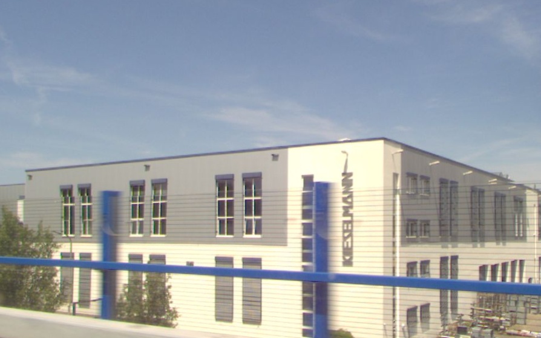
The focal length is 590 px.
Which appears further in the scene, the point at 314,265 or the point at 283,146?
the point at 283,146

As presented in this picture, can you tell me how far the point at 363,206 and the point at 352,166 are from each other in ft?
10.3

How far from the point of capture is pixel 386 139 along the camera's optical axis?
44702 millimetres

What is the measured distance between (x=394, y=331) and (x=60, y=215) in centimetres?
3930

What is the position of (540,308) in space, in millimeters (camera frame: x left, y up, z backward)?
(-32981, -16290, -70397)

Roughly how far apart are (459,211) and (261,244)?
849 inches

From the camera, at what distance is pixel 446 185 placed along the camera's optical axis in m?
55.8

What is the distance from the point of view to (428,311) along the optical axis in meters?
50.5

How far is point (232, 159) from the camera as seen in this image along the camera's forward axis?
5273cm

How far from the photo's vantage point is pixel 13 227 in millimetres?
27658

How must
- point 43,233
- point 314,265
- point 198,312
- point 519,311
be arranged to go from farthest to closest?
point 519,311
point 198,312
point 43,233
point 314,265

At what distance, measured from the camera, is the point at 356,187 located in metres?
45.4

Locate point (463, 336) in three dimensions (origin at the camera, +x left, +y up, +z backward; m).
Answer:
(-14.60, -12.15, -43.70)

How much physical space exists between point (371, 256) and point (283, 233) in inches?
318

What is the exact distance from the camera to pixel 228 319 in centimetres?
5138

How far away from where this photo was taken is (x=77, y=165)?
65071 millimetres

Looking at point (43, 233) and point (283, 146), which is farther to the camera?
point (283, 146)

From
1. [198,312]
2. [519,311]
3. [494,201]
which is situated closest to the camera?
[198,312]

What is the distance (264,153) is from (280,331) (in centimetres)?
1438

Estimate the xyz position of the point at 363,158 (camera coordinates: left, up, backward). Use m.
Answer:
(-7.15, 0.76, -45.31)

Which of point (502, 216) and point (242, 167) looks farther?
point (502, 216)

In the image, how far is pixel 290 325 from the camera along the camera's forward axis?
47.8 m

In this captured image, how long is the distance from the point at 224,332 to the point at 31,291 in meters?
27.1
